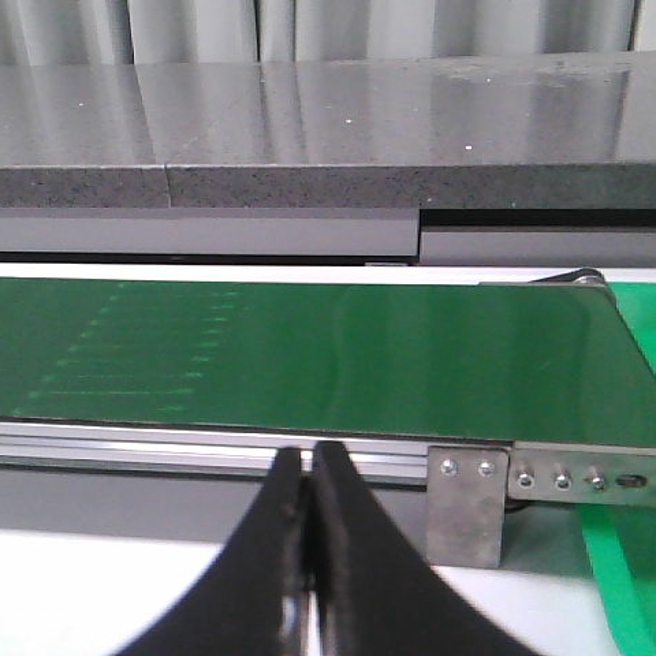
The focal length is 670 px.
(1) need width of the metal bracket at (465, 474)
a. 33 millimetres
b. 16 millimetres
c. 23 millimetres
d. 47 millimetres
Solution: a. 33 millimetres
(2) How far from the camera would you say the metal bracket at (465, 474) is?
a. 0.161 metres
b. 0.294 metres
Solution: b. 0.294 metres
